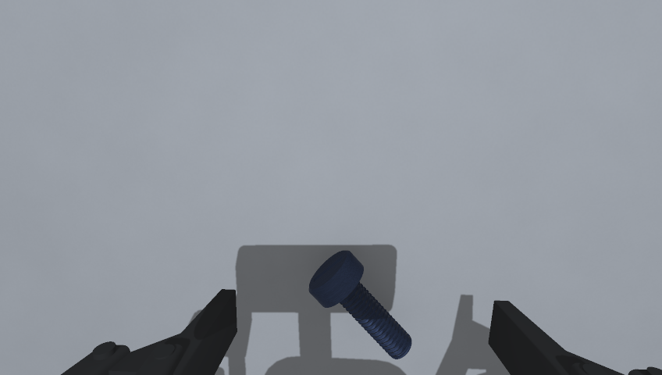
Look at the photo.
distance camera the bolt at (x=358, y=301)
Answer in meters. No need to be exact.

0.11 m

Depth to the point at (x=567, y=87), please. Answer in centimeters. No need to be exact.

11 cm

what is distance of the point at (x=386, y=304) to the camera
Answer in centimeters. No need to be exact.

13 cm

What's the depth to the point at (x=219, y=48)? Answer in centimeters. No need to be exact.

11 cm

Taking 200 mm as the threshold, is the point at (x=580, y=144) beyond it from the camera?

No

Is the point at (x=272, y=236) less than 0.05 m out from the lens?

No

